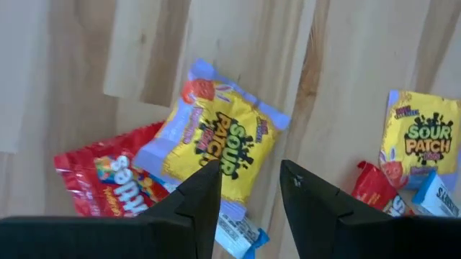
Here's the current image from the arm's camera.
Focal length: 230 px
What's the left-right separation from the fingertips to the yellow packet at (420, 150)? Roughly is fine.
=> Right: 0.14 m
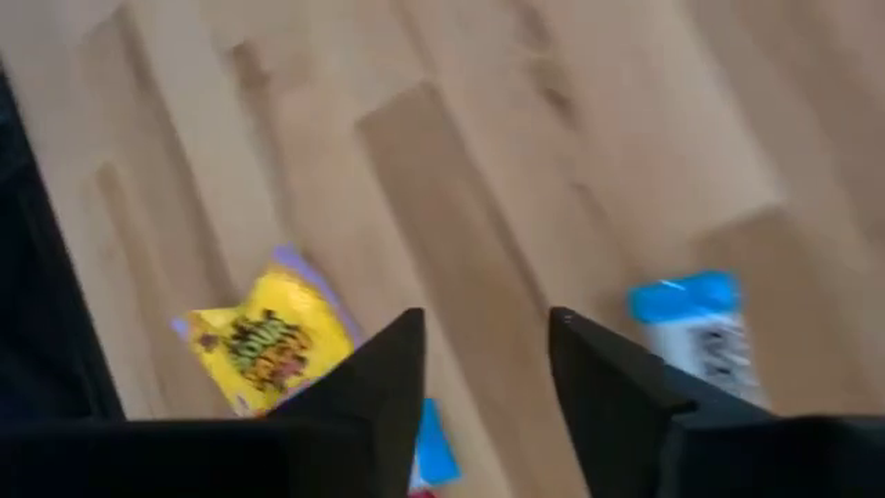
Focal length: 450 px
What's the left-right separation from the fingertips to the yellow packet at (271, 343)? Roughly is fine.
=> Left: 0.09 m
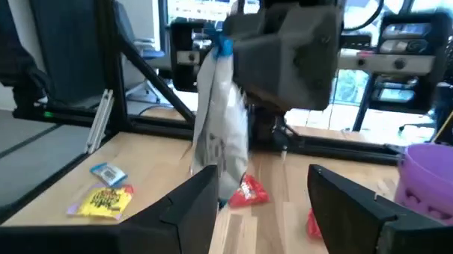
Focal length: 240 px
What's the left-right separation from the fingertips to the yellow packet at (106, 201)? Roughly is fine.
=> Left: 0.23 m
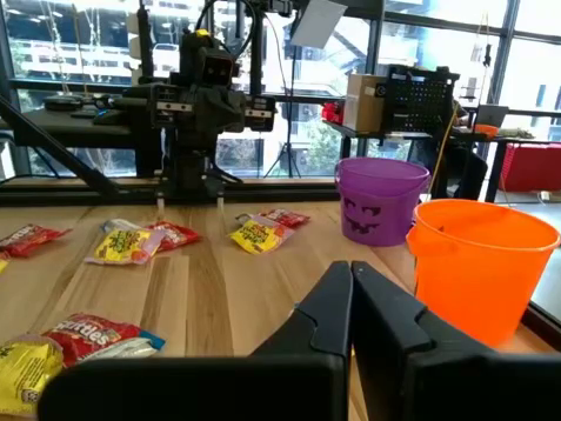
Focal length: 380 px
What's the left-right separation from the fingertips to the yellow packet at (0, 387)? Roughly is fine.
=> Left: 0.24 m
